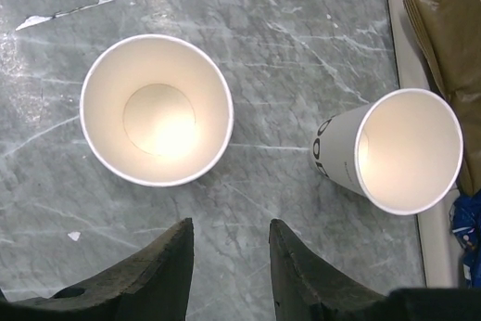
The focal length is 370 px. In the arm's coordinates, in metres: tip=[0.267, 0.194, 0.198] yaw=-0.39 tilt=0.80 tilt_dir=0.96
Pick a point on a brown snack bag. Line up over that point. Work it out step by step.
Brown snack bag: at (461, 21)
Going straight down, the gripper lands at: (194, 181)
Error right in the picture: about 0.222 m
Error up in the picture: about 0.139 m
Picture right, in the arm's axes = (cos(yaw), sin(yaw)) = (cos(-0.39), sin(-0.39)) = (0.925, -0.380)
Picture up, in the arm's axes = (-sin(yaw), cos(yaw)) = (0.380, 0.925)
Move = error right * picture right + error up * picture up = 0.222 * (0.925, -0.380) + 0.139 * (0.380, 0.925) = (0.258, 0.044) m
Target = tip + move = (0.267, 0.194) + (0.258, 0.044) = (0.525, 0.238) m
Distance to move = sqrt(0.258^2 + 0.044^2) = 0.262 m
Lined up to begin with (within 0.02 m)? 0.262 >= 0.02, so no
